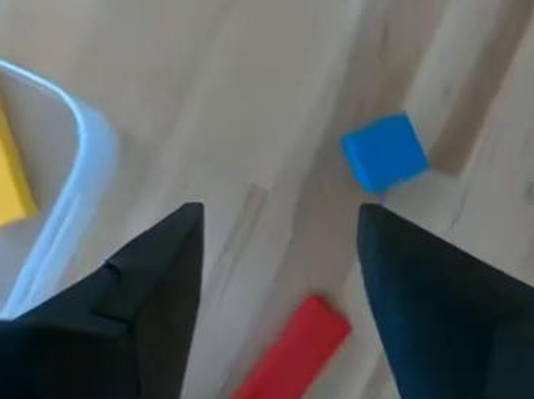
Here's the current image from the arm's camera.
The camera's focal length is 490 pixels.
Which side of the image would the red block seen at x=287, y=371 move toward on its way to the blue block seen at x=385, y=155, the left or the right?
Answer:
right
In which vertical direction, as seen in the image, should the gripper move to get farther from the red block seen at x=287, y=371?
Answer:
up
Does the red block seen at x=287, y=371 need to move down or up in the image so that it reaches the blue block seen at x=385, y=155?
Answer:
up
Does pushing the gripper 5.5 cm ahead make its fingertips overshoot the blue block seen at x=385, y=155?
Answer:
nope
